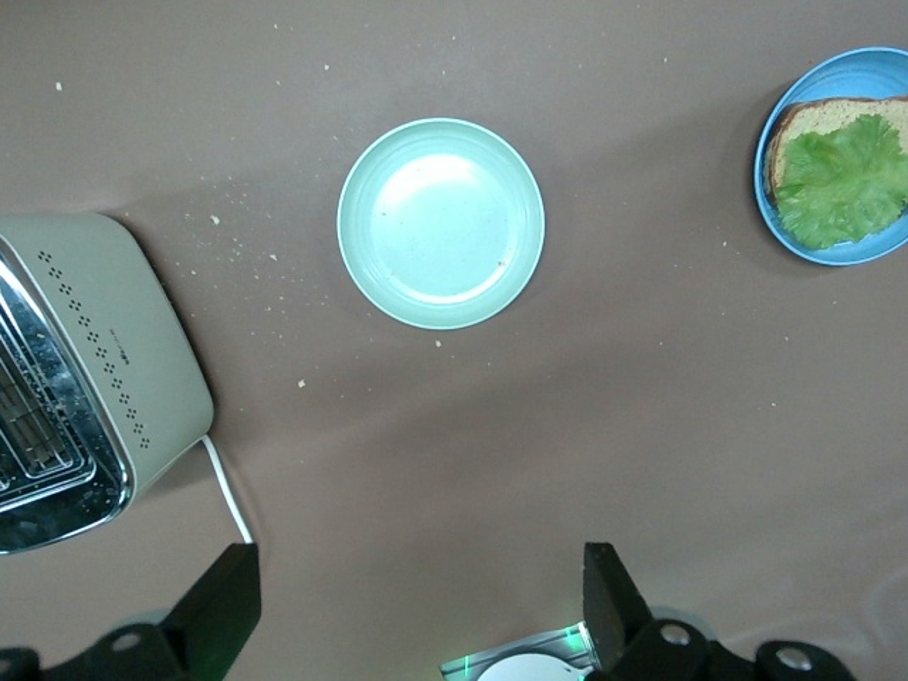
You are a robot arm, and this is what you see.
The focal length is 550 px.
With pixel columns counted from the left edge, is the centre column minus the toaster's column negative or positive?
Positive

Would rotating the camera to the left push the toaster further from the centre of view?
No

